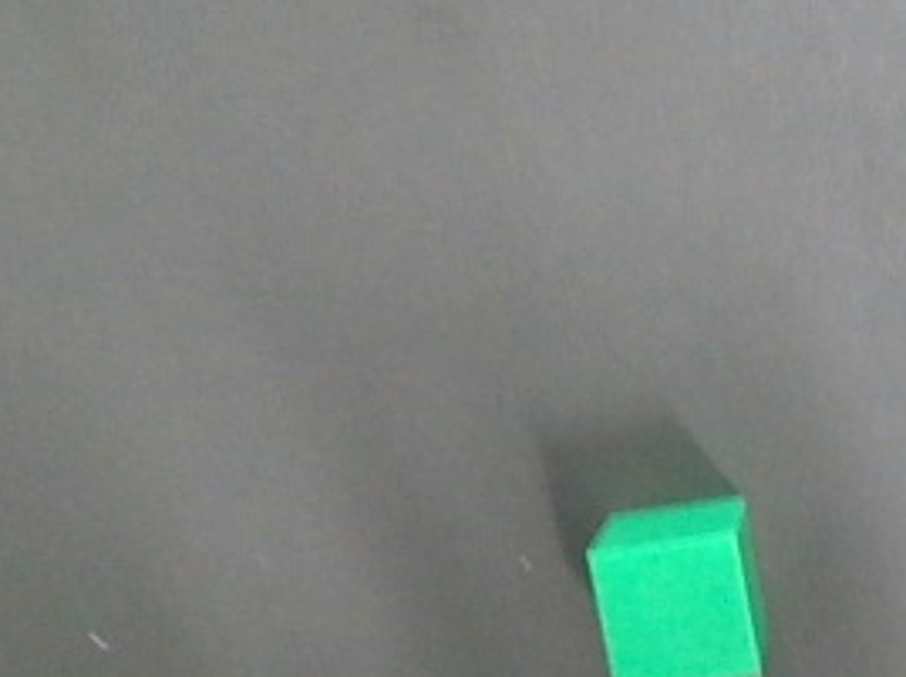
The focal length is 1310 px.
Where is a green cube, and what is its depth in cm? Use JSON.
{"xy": [675, 584], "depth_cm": 30.0}
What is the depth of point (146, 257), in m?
0.338
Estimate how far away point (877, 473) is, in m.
0.322
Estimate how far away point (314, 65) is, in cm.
32.2
